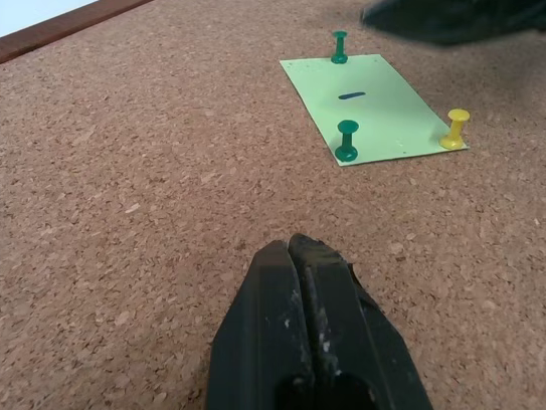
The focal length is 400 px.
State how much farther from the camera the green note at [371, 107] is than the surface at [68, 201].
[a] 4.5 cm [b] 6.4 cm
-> [a] 4.5 cm
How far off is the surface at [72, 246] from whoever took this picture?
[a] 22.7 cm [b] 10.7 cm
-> [b] 10.7 cm
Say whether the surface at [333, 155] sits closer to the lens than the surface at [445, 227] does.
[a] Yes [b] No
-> [b] No
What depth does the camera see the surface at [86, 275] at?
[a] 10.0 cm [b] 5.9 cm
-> [a] 10.0 cm
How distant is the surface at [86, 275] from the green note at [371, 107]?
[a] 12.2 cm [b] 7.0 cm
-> [a] 12.2 cm
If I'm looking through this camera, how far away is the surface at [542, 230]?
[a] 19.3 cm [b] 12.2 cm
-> [b] 12.2 cm
